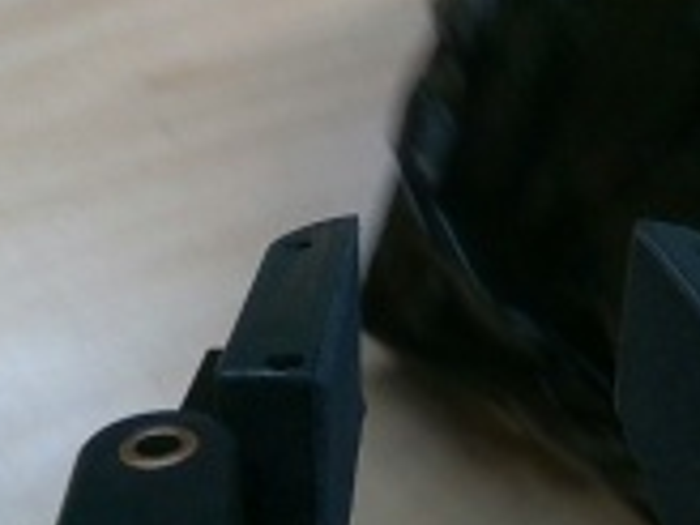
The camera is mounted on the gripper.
Of the spot at (676, 125) and the spot at (535, 484), the one farther from the camera is the spot at (535, 484).
Measured from the camera, the farther of the spot at (160, 322) and the spot at (578, 177) is the spot at (160, 322).
Comparing how far the spot at (78, 215) and the spot at (258, 403) are from the camera, the farther is the spot at (78, 215).
The distance between the lens and the spot at (313, 262) is 9.7 cm.
In the real scene, the spot at (578, 177) and the spot at (676, 125) are separated by 2.0 cm, point to point.
